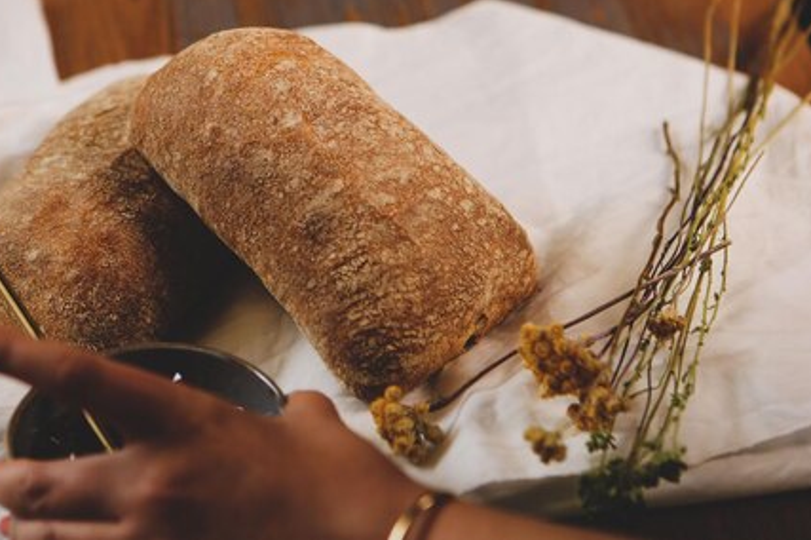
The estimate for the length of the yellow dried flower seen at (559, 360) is 32 mm.
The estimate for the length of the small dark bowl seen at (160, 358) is 100 mm.
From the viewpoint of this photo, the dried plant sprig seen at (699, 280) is 691 mm away.
